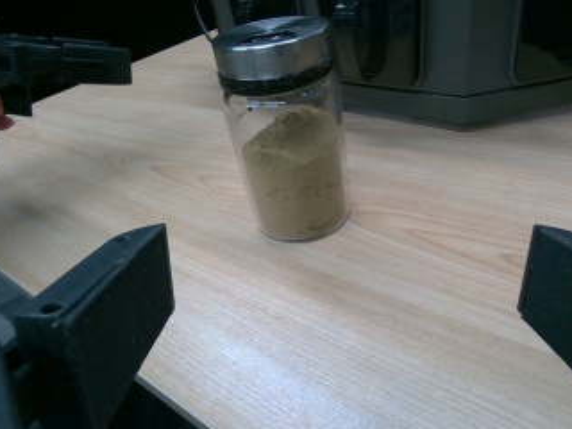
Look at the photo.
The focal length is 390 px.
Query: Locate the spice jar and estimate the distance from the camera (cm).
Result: (285, 126), 17cm
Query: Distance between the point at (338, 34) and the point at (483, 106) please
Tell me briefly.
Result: The real-world distance between the point at (338, 34) and the point at (483, 106) is approximately 11cm.
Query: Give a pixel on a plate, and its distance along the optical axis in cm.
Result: I can't see the plate here.
